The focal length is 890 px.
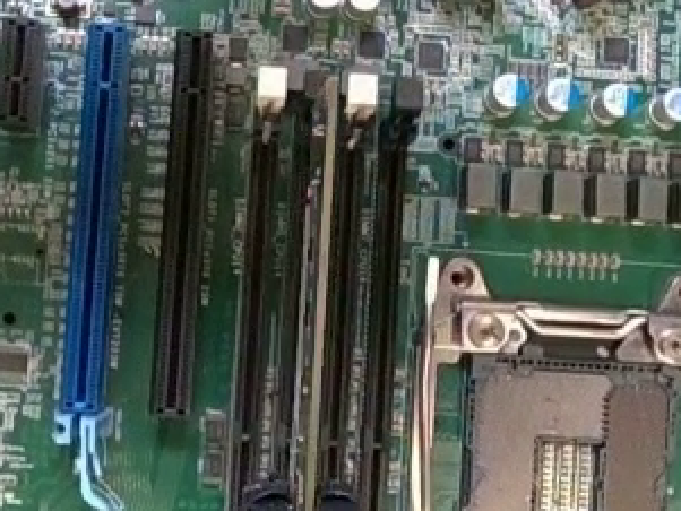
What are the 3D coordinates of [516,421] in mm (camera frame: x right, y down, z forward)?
(41, 39, 217)

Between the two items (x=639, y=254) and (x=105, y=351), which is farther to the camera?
(x=639, y=254)

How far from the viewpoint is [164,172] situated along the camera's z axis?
210mm

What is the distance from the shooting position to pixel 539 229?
22.3cm

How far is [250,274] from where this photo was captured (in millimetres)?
210

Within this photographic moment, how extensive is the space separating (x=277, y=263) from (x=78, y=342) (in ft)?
0.163

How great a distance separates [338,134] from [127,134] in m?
0.050

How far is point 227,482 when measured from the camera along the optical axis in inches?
8.09

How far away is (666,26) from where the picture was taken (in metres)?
0.232

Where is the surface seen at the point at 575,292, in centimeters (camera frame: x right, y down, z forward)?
(5.6, 0.9, 22.3)

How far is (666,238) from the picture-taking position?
8.96 inches

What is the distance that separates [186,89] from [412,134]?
0.053m

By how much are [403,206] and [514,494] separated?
73 mm

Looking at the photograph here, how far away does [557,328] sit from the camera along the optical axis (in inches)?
8.66

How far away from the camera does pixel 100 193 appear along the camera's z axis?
19.8 centimetres

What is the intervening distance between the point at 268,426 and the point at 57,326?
5.5cm

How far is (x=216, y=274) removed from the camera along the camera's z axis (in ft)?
0.689

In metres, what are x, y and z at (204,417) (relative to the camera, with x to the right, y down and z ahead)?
(-0.032, 0.038, 0.208)

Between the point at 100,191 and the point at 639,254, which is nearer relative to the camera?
the point at 100,191

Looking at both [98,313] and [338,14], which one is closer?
[98,313]

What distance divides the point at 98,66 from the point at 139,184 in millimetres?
29
